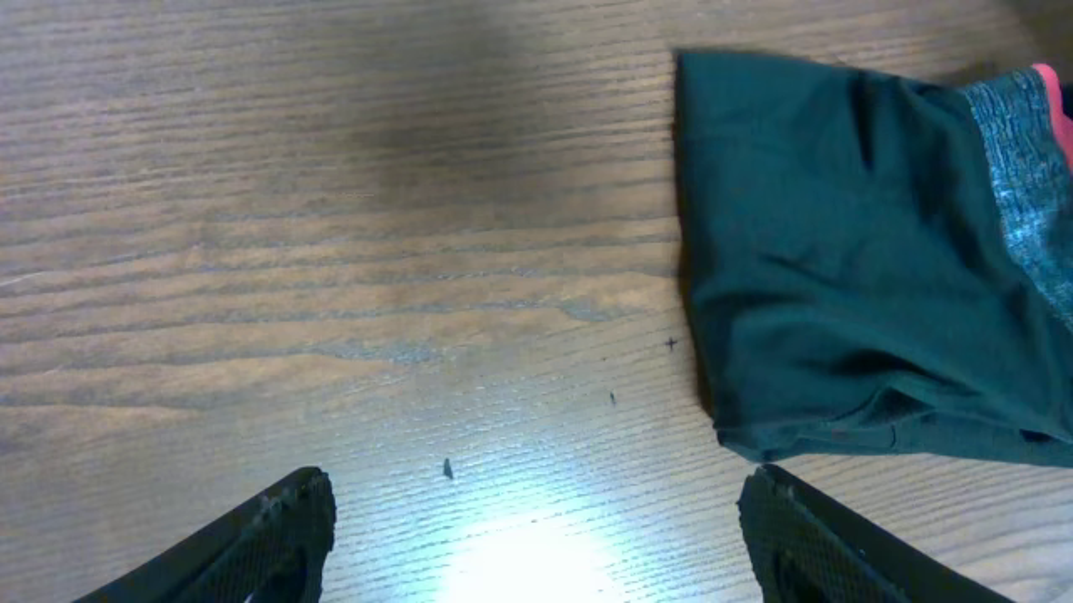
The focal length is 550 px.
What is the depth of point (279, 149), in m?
0.242
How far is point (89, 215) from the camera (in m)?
0.229
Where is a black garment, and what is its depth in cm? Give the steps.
Position in the image: (884, 342)
Opposite edges: (875, 74), (875, 453)
Size in the image = 453 - 74 = 379 px
Real size ~ 19.1 cm
Depth = focal length * real size / size in the image = 550 * 19.1 / 379 = 27.7 cm
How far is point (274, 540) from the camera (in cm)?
7.5
